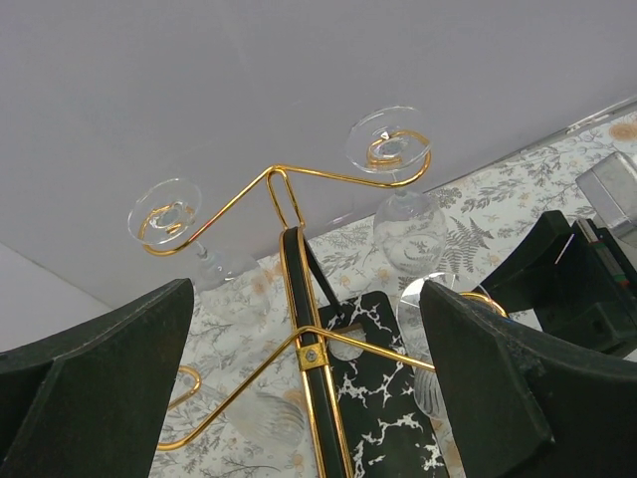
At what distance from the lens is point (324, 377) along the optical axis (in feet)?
0.816

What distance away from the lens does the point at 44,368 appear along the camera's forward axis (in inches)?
2.65

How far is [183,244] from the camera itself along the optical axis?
0.326 m

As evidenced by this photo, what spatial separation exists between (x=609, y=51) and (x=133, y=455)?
2.370 feet

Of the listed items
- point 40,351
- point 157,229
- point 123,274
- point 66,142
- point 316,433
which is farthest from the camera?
point 123,274

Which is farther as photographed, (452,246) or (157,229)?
(452,246)

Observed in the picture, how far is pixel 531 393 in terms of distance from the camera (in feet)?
0.252

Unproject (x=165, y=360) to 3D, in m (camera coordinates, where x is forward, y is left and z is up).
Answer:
(0.123, 0.046, -0.037)

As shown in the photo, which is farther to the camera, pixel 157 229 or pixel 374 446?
pixel 374 446

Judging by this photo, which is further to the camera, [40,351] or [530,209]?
[530,209]

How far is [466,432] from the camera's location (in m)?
0.108

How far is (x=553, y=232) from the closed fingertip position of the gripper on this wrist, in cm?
18.1

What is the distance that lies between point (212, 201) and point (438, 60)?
0.349m

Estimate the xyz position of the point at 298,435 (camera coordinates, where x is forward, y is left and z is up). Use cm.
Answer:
(48.6, 1.6, -24.1)

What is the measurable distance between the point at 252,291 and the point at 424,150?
0.388m

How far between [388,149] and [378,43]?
0.669ft

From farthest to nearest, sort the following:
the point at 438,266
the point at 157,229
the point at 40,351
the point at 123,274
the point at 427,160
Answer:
1. the point at 123,274
2. the point at 438,266
3. the point at 157,229
4. the point at 427,160
5. the point at 40,351

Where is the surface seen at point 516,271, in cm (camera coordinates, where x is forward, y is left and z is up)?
(27.2, -14.4, -2.0)

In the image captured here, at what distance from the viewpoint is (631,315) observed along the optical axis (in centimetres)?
20.3

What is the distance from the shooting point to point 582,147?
601 mm

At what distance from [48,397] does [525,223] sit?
0.609 metres

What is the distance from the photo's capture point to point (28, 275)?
52.3 centimetres

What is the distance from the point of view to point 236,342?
584mm

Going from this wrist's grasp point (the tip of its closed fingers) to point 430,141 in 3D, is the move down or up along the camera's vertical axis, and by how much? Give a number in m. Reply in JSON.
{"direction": "up", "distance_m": 0.097}

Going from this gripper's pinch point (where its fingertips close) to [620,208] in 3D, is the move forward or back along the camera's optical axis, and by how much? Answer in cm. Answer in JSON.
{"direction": "forward", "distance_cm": 3.5}

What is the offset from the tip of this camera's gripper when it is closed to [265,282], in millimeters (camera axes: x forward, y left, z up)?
(460, 69, -44)

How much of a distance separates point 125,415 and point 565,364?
0.324 ft
